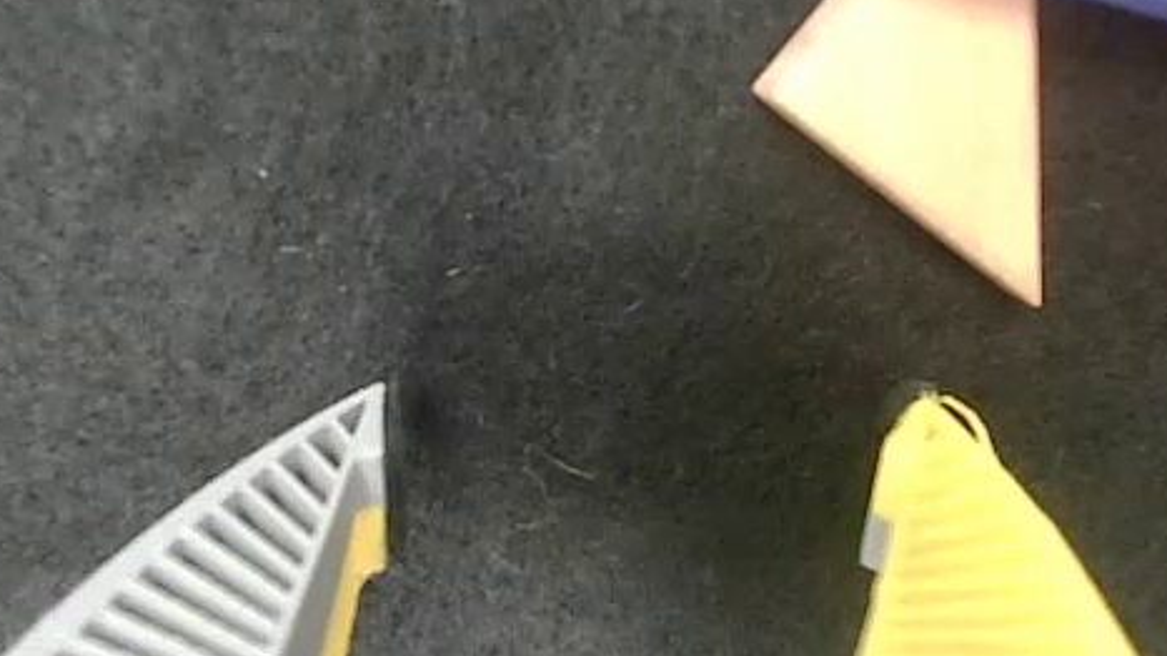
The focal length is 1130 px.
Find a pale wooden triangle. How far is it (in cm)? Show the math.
Location: (947, 126)
Endpoints: (892, 199), (1032, 20)
Apparent size = √((1032 − 892)² + (199 − 20)²) = 227 px
Physical size ≈ 2.1 cm
Depth = focal length × physical size / apparent size = 1130 × 2.1 / 227 = 10.5 cm
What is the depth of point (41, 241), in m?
0.12
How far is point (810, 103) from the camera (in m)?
0.11
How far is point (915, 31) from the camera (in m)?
0.11
